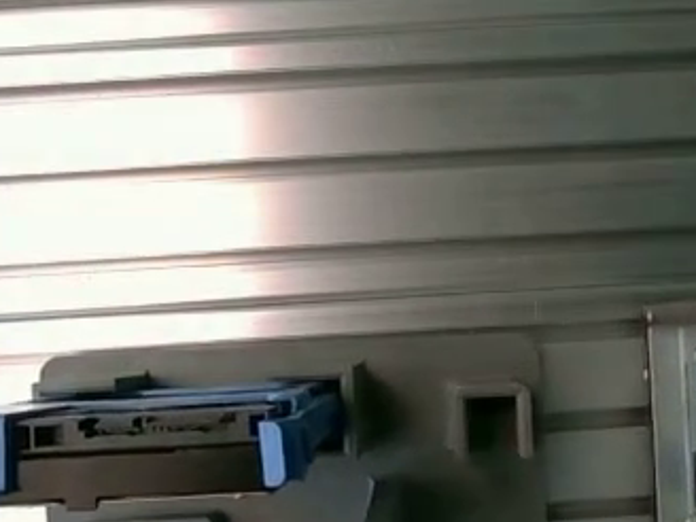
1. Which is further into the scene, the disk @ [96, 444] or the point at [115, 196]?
the point at [115, 196]
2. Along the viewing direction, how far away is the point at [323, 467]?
361 millimeters
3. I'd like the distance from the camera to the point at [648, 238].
365 millimeters
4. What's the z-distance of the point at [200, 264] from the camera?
381 millimeters
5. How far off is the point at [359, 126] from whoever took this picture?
379 millimeters
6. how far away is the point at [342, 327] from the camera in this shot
373 millimeters
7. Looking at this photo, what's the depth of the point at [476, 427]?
340 millimeters
